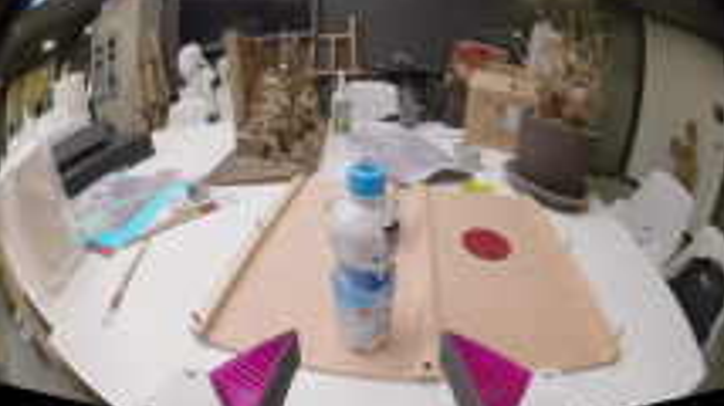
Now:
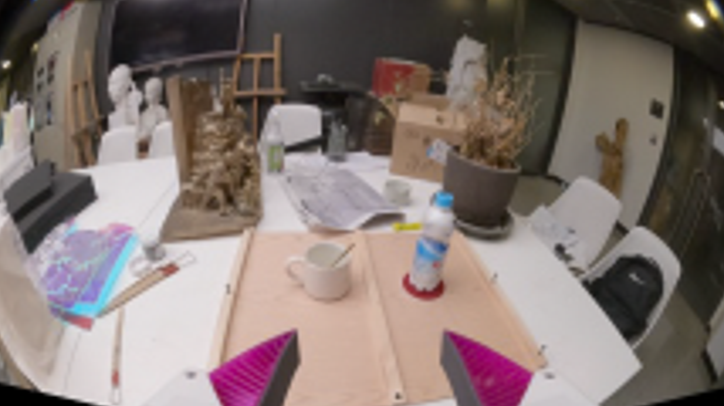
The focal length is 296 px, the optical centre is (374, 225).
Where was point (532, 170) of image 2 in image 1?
[611, 172]
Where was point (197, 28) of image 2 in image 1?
[269, 10]
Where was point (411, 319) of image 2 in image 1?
[464, 278]
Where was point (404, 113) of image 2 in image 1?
[477, 78]
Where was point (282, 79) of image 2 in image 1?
[359, 60]
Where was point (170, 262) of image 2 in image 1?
[211, 201]
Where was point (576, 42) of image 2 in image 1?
[646, 41]
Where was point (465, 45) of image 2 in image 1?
[540, 31]
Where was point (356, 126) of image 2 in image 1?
[435, 107]
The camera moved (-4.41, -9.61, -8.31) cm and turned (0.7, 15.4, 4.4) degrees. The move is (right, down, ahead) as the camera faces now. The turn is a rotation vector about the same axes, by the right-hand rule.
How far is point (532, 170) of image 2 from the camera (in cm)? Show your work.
In image 1: (611, 172)
Lens distortion: too large to triangulate
Estimated depth ≈ 380.2 cm
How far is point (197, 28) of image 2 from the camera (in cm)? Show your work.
In image 1: (269, 10)
Lens distortion: too large to triangulate
Estimated depth ≈ 172.3 cm
